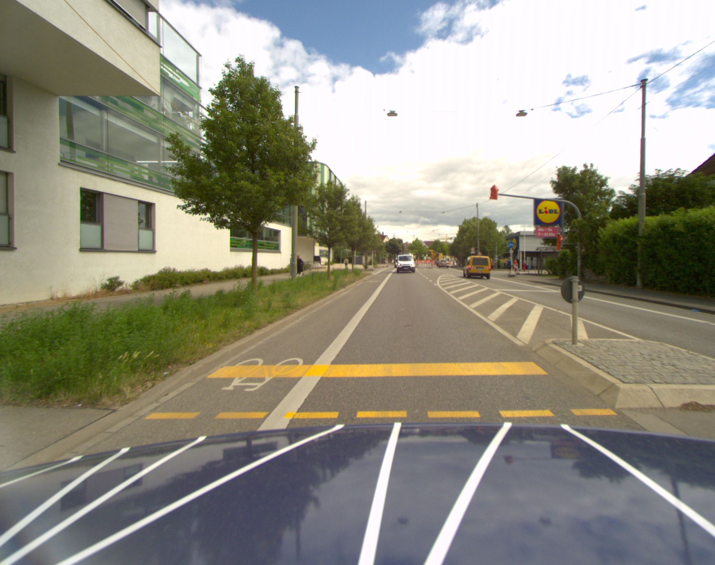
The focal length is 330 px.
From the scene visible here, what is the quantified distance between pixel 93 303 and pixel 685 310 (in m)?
19.5

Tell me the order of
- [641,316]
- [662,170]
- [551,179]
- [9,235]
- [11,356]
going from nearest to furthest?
[11,356] < [641,316] < [9,235] < [662,170] < [551,179]

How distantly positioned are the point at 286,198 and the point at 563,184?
99.5 ft

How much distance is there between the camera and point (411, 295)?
13787mm

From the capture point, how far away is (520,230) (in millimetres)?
52871

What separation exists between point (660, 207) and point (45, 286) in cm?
2748

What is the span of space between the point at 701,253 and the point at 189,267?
924 inches

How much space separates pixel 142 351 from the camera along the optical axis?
185 inches

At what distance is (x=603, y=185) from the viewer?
26.8 meters

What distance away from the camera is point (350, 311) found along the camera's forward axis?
1057 centimetres

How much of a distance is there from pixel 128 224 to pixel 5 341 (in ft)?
37.5

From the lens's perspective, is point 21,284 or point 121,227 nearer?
point 21,284

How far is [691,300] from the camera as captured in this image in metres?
10.5

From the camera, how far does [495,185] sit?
19.4 m

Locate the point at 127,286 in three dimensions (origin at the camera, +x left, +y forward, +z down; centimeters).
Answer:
(942, 1506, 8)

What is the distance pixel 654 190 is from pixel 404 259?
23.0m

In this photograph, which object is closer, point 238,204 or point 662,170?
point 238,204

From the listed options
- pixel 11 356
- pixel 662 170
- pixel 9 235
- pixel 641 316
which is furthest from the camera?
pixel 662 170

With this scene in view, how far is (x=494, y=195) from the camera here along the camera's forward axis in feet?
64.2

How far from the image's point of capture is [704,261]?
10.8 m

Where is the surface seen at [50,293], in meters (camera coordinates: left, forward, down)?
(9.90, 12.19, 0.30)

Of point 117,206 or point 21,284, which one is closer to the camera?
point 21,284

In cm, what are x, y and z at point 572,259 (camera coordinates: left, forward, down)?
(-1491, 2067, -156)
